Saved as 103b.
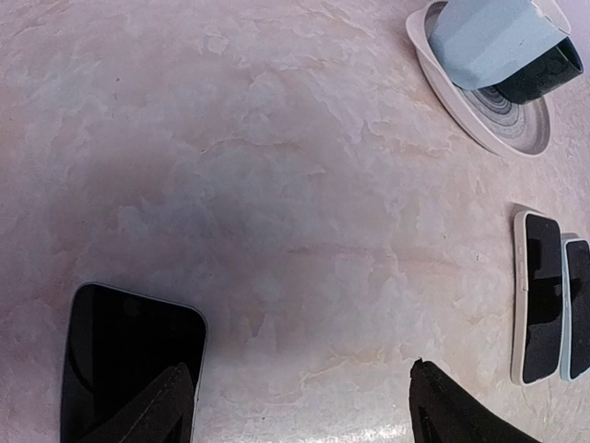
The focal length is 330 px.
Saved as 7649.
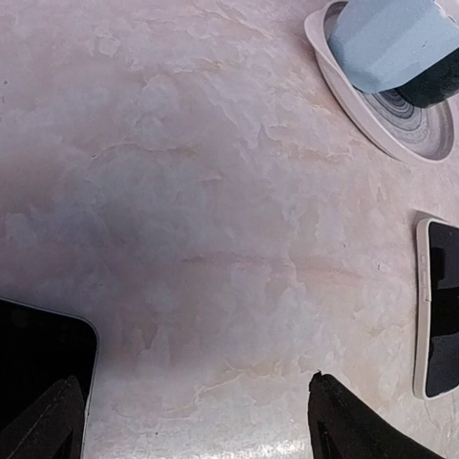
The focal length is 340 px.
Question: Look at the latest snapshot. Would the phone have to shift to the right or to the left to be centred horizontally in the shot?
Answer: right

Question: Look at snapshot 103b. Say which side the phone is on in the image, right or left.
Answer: left

